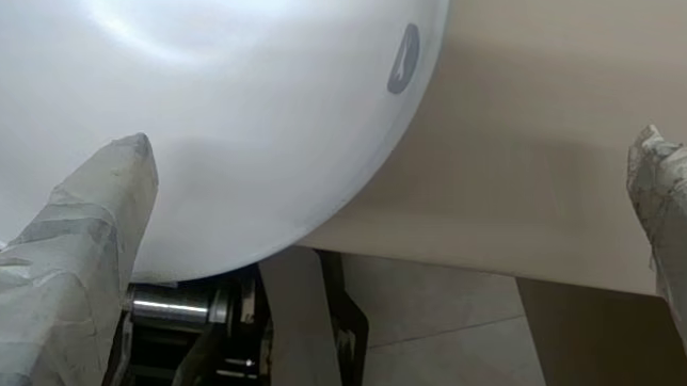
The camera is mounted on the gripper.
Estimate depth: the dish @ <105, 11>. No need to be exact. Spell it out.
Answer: Sixteen centimetres
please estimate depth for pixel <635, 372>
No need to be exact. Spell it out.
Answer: Fifty-one centimetres
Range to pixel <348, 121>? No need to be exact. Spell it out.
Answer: Fourteen centimetres
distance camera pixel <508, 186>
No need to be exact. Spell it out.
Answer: Eighteen centimetres
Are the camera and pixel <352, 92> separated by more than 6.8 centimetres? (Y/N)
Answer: Y
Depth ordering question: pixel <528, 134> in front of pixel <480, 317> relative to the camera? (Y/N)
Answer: Y
